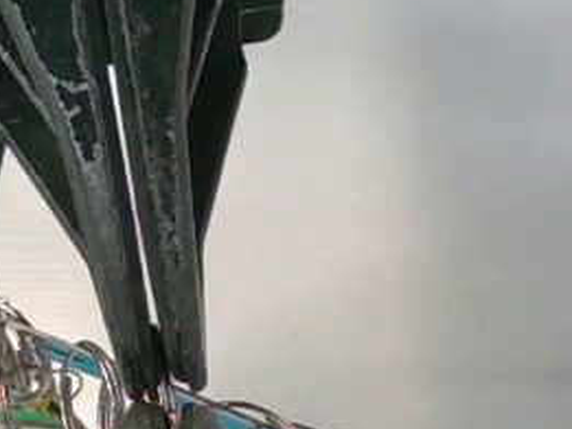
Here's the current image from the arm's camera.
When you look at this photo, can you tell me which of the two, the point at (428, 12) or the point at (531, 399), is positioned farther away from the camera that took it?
The more distant is the point at (428, 12).
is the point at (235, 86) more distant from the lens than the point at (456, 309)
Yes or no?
No
